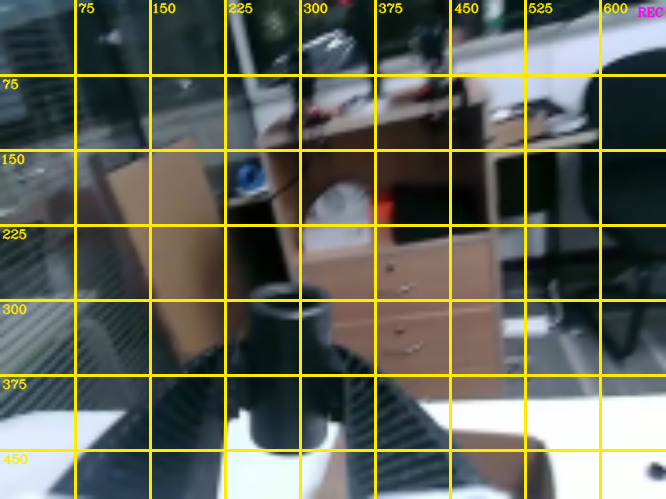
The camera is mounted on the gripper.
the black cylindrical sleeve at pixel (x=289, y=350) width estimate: 2cm
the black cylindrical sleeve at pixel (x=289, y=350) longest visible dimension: 5cm
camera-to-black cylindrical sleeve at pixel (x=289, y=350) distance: 13cm
